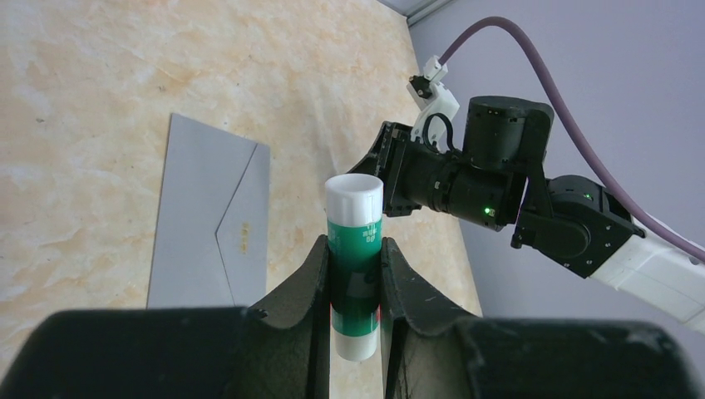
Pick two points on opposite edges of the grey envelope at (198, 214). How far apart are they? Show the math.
Actual size ≈ 10.8 cm
Opposite edges: (159, 210), (267, 223)
Size in the image = √((267 - 159)² + (223 - 210)²) = 109 px
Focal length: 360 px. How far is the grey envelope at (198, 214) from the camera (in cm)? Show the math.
Depth = focal length · actual size / size in the image = 360 · 10.8 / 109 = 35.7 cm
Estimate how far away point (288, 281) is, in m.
0.10
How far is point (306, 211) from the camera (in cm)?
43.7
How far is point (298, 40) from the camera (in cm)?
50.0
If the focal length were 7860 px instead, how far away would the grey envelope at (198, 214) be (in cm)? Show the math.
Depth = focal length · actual size / size in the image = 7860 · 10.8 / 109 = 778.8 cm
